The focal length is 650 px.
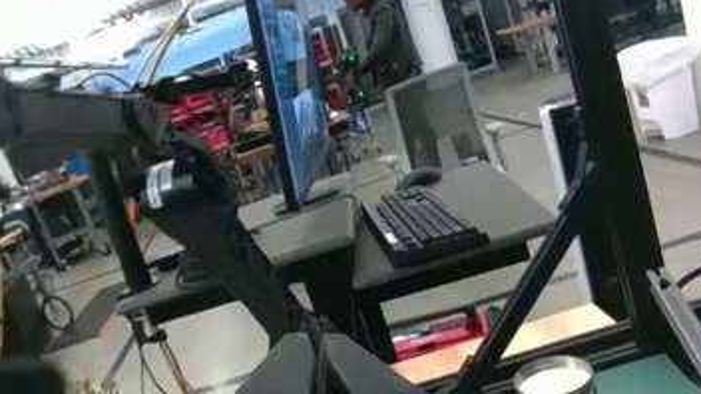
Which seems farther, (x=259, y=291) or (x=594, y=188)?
(x=594, y=188)

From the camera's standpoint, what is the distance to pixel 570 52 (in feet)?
2.245

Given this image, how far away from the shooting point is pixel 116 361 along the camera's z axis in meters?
3.545

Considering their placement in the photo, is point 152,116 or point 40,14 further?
point 40,14

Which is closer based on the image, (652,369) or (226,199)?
(226,199)

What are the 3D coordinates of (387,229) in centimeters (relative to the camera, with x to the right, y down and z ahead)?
(6.5, 6.5, 125.9)

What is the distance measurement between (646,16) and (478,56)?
1132mm

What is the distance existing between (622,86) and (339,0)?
4.475 m

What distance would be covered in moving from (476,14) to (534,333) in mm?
4624

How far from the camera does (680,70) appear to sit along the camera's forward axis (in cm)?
445.0

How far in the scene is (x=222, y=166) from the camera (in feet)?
1.951

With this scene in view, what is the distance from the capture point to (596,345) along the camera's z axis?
2.618 feet

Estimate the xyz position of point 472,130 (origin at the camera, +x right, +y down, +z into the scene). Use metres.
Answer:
(0.652, -0.358, 3.724)

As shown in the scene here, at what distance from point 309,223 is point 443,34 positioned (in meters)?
4.163

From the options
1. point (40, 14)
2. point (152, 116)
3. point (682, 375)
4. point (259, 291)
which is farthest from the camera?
point (40, 14)

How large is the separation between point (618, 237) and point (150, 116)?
0.503m

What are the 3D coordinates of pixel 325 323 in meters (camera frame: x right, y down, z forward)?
(-0.033, 0.158, 0.800)

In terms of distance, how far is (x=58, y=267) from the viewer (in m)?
5.309

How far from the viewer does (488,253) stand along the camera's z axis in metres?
1.114

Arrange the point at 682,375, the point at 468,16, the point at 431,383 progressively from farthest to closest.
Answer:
the point at 468,16
the point at 431,383
the point at 682,375

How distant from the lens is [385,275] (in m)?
1.131

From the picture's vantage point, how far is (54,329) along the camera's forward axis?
448.3 cm

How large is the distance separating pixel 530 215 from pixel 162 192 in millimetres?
761
